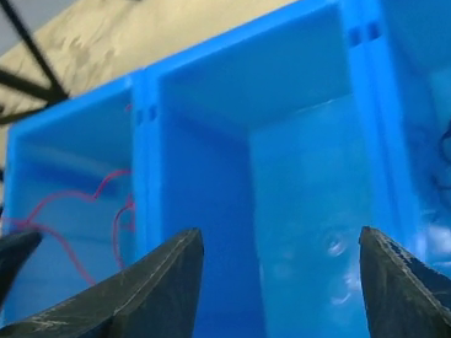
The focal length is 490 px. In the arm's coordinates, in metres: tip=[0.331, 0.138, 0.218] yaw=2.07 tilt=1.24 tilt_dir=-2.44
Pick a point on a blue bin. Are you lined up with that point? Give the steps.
Blue bin: at (263, 143)
Spot straight below the gripper: (436, 288)
Offset right in the picture: about -0.126 m
Offset up in the picture: about 0.124 m
Picture right, in the arm's axes = (cos(yaw), sin(yaw)) = (cos(2.07), sin(2.07)) = (-0.479, 0.878)
Picture up, in the arm's axes = (-sin(yaw), cos(yaw)) = (-0.878, -0.479)
Move = offset right * picture right + offset up * picture up = -0.126 * (-0.479, 0.878) + 0.124 * (-0.878, -0.479) = (-0.049, -0.170) m
Goal = tip + move = (0.331, 0.138) + (-0.049, -0.170) = (0.282, -0.032) m
Length of the move = sqrt((-0.049)^2 + (-0.170)^2) = 0.177 m
Lined up (within 0.02 m)? 0.177 >= 0.02, so no
